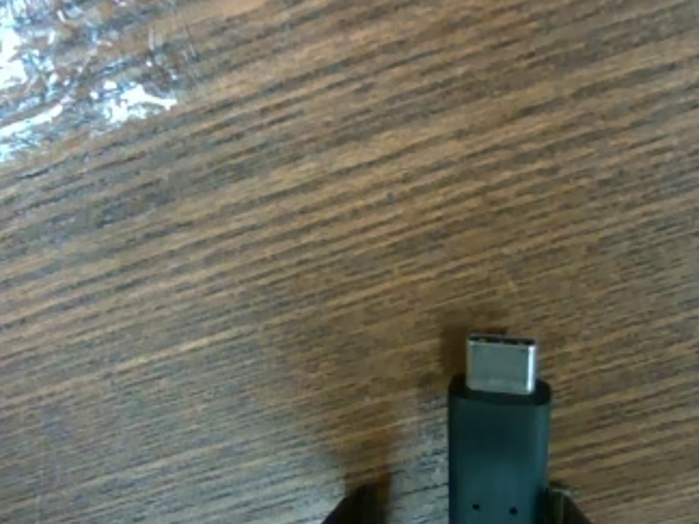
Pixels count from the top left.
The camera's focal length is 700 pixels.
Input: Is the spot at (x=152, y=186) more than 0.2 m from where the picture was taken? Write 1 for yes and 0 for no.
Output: 0
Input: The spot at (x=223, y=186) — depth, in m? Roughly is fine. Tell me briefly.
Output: Depth: 0.08 m.
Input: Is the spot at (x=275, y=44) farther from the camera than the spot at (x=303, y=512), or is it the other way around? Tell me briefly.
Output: The spot at (x=303, y=512), by depth.
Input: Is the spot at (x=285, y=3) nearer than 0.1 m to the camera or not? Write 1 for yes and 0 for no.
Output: 1
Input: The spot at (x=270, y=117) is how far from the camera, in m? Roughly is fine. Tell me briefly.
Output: 0.08 m.
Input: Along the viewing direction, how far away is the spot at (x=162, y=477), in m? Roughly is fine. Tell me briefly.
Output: The spot at (x=162, y=477) sits about 0.10 m away.
